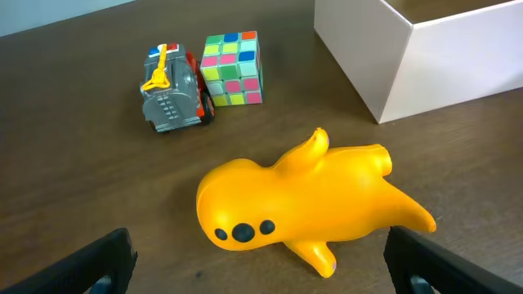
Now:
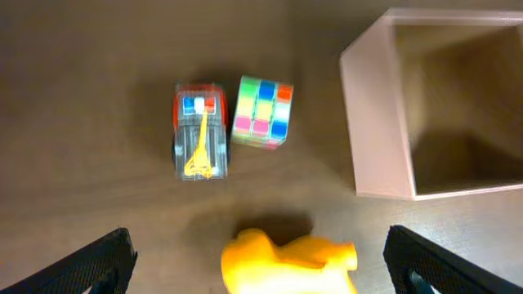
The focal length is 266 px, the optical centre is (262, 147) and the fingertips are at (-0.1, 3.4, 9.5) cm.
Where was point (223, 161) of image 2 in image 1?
[192, 89]
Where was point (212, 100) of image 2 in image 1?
[174, 45]
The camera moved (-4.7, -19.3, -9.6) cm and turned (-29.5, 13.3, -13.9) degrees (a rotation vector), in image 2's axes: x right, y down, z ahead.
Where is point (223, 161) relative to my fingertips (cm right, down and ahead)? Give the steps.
Match in image 1: (192, 89)
Lens distortion: small
With the camera's turn undone = (192, 89) rotated by (29.5, -13.3, 13.9) degrees = (126, -145)
Shift in y = -145 − 161 = -306 px
Pixels from centre = -145 − 147 = -292 px
Depth = (focal length × move down − pixels from centre × move ahead) ÷ shift = (266 × (-19.3) − (-292) × (-9.6)) ÷ (-306) = (-5133.8 − 2803.2) ÷ (-306) = -7937 ÷ (-306) = 25.9 cm
Right of the camera = (x − centre x) × depth ÷ focal length = (223 − 262) × 25.9 ÷ 266 = -3.8 cm
Down from the camera = (y − centre y) × depth ÷ focal length = (161 − 147) × 25.9 ÷ 266 = 1.4 cm
From the fingertips = (right, down, depth) − fingertips = (-3.8, 1.4, 25.9) − (-0.1, 3.4, 9.5) = (-3.7, -2.0, 16.4) cm
Between the fingers? no
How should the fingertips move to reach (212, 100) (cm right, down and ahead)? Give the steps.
Match in image 1: (174, 45)
Lens distortion: small
With the camera's turn undone = (174, 45) rotated by (29.5, -13.3, 13.9) degrees = (96, -262)
Shift in y = -262 − 100 = -362 px
Pixels from centre = -262 − 147 = -409 px
Depth = (focal length × move down − pixels from centre × move ahead) ÷ shift = (266 × (-19.3) − (-409) × (-9.6)) ÷ (-362) = (-5133.8 − 3926.4) ÷ (-362) = -9060.2 ÷ (-362) = 25.0 cm
Right of the camera = (x − centre x) × depth ÷ focal length = (212 − 262) × 25.0 ÷ 266 = -4.7 cm
Down from the camera = (y − centre y) × depth ÷ focal length = (100 − 147) × 25.0 ÷ 266 = -4.4 cm
From the fingertips = (right, down, depth) − fingertips = (-4.7, -4.4, 25.0) − (-0.1, 3.4, 9.5) = (-4.6, -7.8, 15.5) cm
Between the fingers? no
